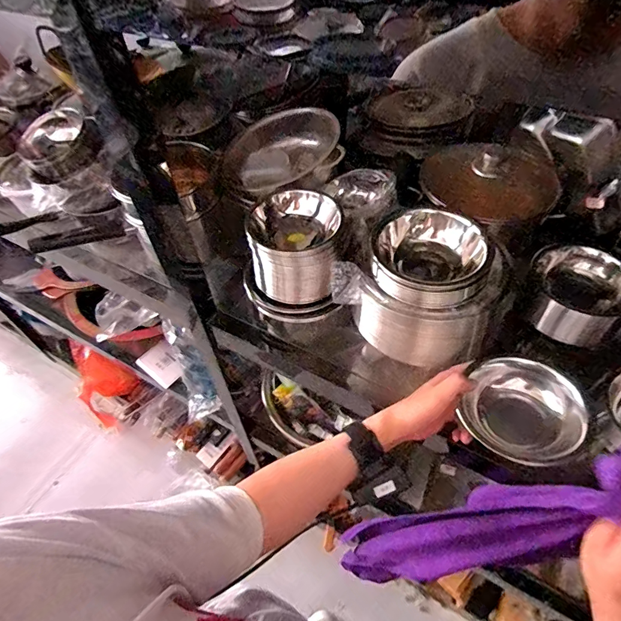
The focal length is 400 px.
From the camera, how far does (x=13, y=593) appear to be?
20.0 centimetres

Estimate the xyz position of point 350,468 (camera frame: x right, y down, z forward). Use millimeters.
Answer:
(47, 185, 467)

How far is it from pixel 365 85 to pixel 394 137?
1.021ft

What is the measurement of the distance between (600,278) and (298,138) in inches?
21.24

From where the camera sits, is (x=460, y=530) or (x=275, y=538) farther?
(x=460, y=530)

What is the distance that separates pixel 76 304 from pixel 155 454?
0.642 m

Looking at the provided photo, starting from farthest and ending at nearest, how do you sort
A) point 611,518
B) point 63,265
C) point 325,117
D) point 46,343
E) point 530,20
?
point 46,343, point 63,265, point 325,117, point 530,20, point 611,518

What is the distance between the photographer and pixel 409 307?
0.483 metres

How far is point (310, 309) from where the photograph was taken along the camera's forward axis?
600mm

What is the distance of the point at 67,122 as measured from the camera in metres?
0.676

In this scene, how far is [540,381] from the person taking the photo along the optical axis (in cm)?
43.8

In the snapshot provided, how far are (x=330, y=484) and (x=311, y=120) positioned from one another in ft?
2.033

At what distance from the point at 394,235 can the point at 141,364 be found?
85.5cm

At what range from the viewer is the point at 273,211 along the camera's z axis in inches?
21.76

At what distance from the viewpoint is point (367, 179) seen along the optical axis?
0.646 meters

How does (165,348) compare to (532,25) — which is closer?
(532,25)

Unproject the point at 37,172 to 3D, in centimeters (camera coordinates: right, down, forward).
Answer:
(-45.6, -22.9, 66.5)

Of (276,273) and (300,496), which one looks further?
(276,273)

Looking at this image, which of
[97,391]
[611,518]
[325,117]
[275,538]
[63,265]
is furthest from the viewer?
[97,391]

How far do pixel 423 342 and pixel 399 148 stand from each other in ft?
1.377

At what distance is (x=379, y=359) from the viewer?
0.990 meters

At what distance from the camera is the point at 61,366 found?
184.9 cm

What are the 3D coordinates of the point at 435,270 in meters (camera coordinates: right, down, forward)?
(0.156, -0.049, 0.505)
